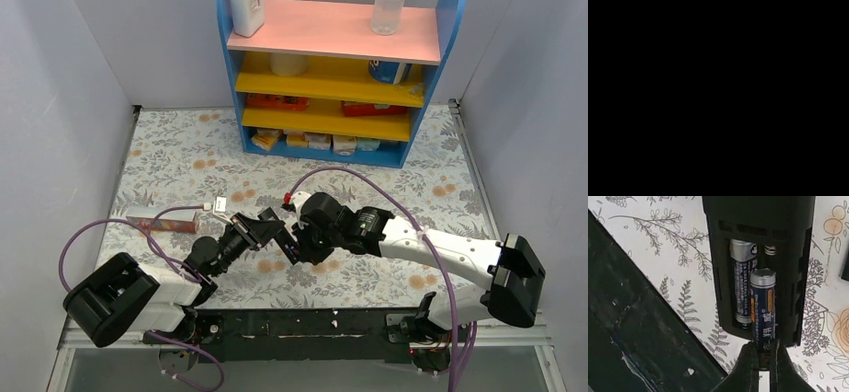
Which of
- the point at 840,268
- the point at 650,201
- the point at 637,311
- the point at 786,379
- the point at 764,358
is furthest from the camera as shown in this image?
the point at 637,311

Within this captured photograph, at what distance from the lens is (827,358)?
9.97 inches

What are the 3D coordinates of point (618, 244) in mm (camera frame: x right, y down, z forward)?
(-81, -41, 306)

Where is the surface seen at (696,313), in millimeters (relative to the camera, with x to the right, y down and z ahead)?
(-17, 16, 288)

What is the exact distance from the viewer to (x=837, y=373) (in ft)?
0.828

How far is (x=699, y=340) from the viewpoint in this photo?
29.2 cm

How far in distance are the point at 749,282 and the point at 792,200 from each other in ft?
0.136

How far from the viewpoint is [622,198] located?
0.293m

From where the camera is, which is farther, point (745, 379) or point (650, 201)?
point (650, 201)

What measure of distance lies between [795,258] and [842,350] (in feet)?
0.491

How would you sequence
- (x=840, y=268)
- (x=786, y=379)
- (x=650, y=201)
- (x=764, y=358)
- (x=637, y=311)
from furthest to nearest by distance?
(x=637, y=311)
(x=650, y=201)
(x=840, y=268)
(x=764, y=358)
(x=786, y=379)

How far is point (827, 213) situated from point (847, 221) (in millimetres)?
14

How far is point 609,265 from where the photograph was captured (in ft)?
1.030

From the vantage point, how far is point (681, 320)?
29.8 centimetres

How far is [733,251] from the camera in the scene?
0.133 m

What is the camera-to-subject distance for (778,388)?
0.092 meters

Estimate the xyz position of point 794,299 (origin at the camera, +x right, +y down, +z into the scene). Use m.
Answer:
(0.030, 0.002, 0.136)

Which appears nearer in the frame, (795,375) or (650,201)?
(795,375)

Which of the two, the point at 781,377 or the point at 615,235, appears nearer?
the point at 781,377

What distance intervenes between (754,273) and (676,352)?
19.4 cm

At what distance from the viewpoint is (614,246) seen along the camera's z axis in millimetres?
308

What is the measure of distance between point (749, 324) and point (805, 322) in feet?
0.373

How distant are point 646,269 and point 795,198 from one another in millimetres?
206
